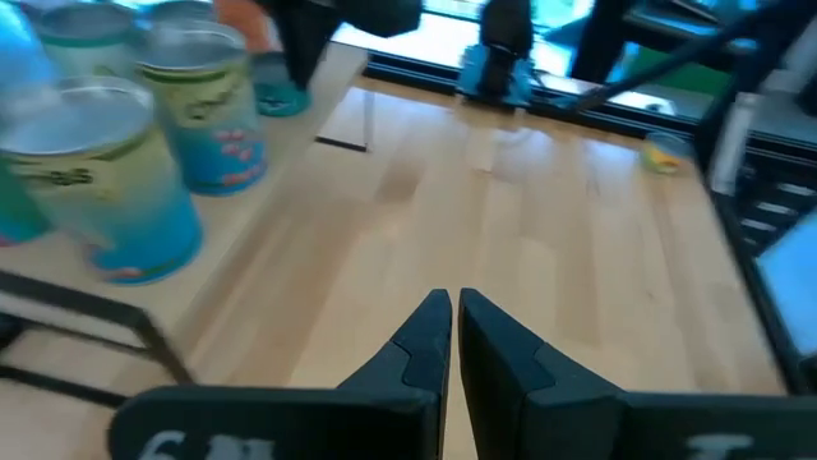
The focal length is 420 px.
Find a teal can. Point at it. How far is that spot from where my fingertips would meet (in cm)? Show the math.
Where the fingertips would meet: pixel (450, 306), depth: about 11.0 cm
Teal can: pixel (83, 146), depth: about 18.1 cm
Forward = object depth - fingertip depth = 18.1 - 11.0 = 7.1 cm
Right of the fingertips: about -15.6 cm
Down from the fingertips: about -5.8 cm
Total distance = sqrt(forward^2 + right^2 + down^2) = sqrt(7.1^2 + (-15.6)^2 + (-5.8)^2) = 18.1 cm
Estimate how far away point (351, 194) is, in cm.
53.5
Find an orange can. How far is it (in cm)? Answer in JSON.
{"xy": [248, 21], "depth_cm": 43.2}
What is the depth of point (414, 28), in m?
0.31
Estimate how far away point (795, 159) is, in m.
0.68
